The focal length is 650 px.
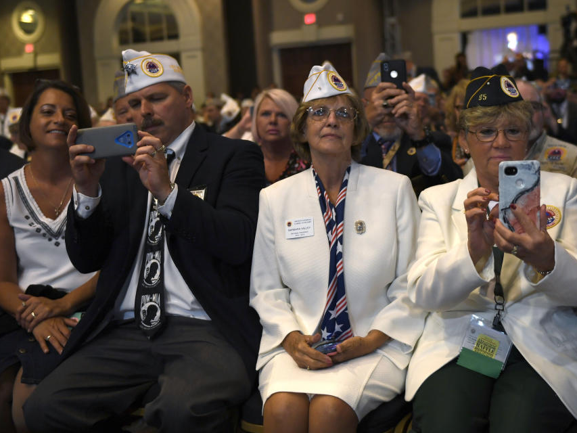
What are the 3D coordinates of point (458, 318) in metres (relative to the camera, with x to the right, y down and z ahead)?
(0.61, 0.37, 2.32)

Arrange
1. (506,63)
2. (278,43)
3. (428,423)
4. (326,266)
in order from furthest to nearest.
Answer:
1. (278,43)
2. (506,63)
3. (326,266)
4. (428,423)

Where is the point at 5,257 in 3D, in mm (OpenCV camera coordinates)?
(-1358, 197, 3096)

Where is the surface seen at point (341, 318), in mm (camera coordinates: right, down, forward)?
(205, 396, 2508)

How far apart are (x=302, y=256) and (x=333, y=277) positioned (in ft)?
0.50

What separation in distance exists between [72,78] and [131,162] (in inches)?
674

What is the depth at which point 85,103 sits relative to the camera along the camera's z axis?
331 cm

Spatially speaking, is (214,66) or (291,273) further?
(214,66)

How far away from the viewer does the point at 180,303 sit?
2782mm

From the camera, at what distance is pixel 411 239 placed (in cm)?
256

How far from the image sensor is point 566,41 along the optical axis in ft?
44.0

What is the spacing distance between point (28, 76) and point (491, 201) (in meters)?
19.5

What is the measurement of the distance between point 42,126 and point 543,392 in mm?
2517

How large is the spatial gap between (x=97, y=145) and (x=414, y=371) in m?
1.50

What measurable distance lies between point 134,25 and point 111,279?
16875 millimetres

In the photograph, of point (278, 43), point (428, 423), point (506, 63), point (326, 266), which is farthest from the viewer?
point (278, 43)

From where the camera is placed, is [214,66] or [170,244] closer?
[170,244]

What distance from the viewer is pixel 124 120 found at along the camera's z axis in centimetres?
411

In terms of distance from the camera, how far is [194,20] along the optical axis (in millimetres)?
17418

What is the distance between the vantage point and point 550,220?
227cm

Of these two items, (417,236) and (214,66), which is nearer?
(417,236)

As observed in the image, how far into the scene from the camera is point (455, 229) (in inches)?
94.1

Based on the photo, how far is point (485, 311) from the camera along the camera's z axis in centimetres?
231
